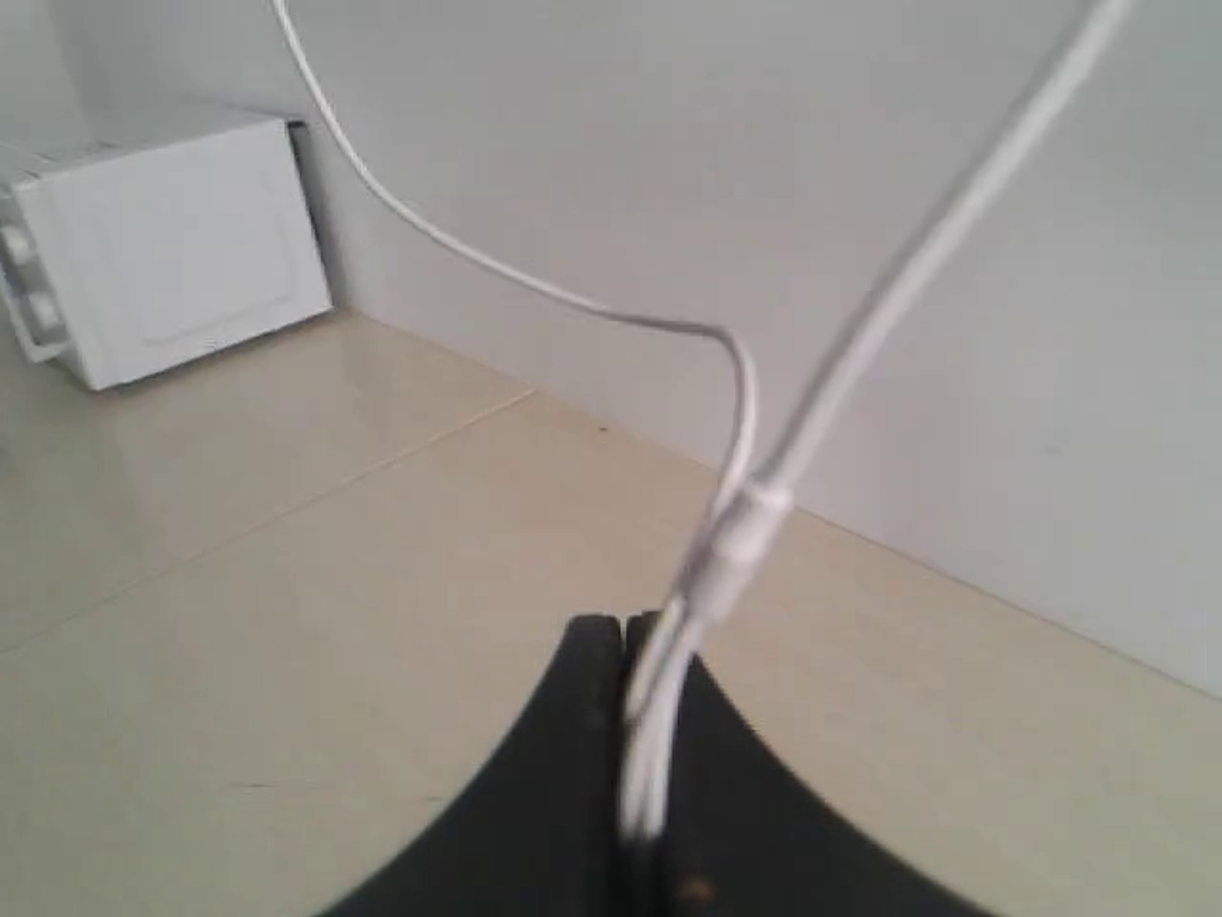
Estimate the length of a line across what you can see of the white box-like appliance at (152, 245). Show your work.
Physical size ≈ 26.0 cm
Opposite edges: (126, 137), (180, 361)
Size in the image = sqrt((180 - 126)^2 + (361 - 137)^2) = 230 px
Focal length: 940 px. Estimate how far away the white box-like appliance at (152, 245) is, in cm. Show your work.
Distance from the camera = focal length * physical size / size in the image = 940 * 26.0 / 230 = 106.3 cm
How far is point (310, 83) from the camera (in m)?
1.05
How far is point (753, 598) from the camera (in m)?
0.67
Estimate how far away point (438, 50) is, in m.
0.87
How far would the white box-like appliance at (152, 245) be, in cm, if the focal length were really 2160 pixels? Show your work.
Distance from the camera = focal length * physical size / size in the image = 2160 * 26.0 / 230 = 244.2 cm
